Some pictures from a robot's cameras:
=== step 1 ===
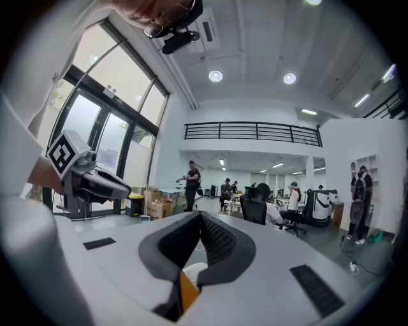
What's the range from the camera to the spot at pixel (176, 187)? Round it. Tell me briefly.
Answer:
Somewhere near 3.8 m.
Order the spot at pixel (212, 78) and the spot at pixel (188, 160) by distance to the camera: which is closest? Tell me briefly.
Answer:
Closer: the spot at pixel (212, 78)
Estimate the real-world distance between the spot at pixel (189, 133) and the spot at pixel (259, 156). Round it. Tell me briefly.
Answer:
3.1 m
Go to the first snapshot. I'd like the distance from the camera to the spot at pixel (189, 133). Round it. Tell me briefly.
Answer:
Depth: 4.1 m.
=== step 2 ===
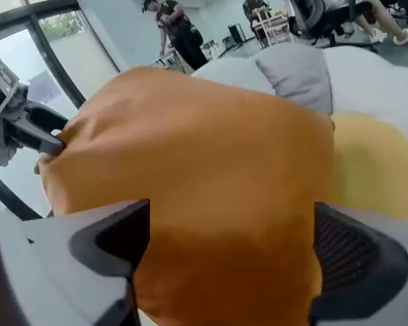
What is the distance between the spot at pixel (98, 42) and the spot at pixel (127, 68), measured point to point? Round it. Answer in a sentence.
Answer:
My estimate is 0.8 m.
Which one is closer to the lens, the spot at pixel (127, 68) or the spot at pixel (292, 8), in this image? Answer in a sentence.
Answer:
The spot at pixel (292, 8) is closer to the camera.
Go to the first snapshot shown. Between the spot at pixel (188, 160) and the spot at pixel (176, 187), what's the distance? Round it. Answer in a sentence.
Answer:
It comes to 1.5 m.
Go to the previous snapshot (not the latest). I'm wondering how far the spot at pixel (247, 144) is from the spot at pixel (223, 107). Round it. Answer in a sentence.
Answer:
The distance is about 2.0 m.
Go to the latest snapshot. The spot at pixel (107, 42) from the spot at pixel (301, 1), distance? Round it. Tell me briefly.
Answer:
Close to 2.9 m.
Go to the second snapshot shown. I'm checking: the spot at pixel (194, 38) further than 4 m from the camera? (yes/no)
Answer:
no
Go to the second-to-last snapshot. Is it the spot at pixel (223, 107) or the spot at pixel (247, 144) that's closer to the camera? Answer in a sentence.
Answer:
It's the spot at pixel (247, 144).
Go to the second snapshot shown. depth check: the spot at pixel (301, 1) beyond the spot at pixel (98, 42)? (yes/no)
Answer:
no
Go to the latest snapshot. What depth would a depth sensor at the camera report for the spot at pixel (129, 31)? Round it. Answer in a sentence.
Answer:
The camera is 2.2 m from the spot at pixel (129, 31).
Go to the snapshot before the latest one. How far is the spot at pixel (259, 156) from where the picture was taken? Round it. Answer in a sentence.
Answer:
I'd say 3.6 m.
